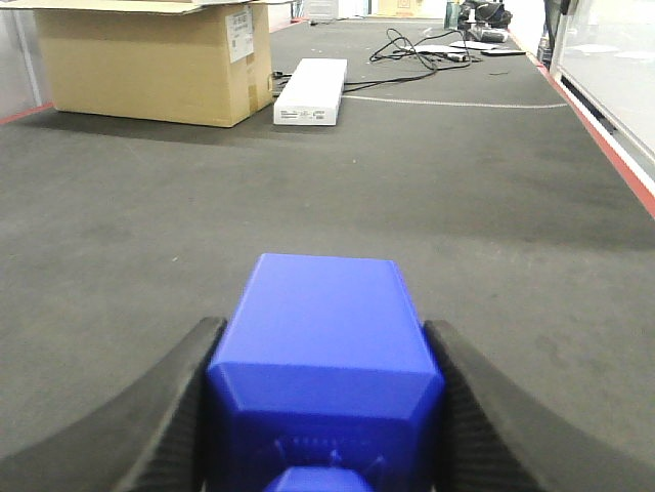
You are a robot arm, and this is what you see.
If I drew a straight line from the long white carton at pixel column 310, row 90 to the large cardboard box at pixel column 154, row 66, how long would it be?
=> 0.357 m.
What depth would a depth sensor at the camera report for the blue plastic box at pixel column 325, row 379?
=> 0.094 m.
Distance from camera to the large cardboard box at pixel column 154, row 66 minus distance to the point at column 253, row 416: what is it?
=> 0.995 m.
